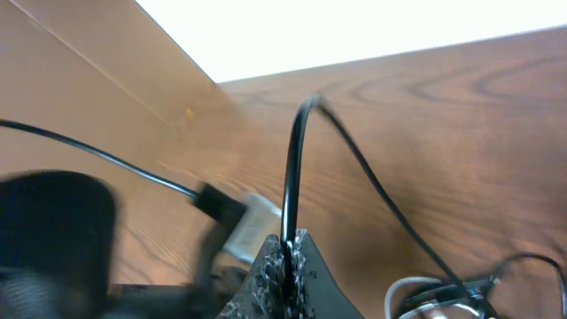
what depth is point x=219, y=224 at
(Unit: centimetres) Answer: 19.5 centimetres
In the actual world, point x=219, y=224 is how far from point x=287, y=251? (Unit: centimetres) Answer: 11.7 centimetres
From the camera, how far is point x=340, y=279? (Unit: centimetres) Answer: 35.9 centimetres
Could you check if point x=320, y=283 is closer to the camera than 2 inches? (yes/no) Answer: no
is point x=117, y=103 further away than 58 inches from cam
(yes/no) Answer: no
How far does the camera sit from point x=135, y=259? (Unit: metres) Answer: 0.645 metres
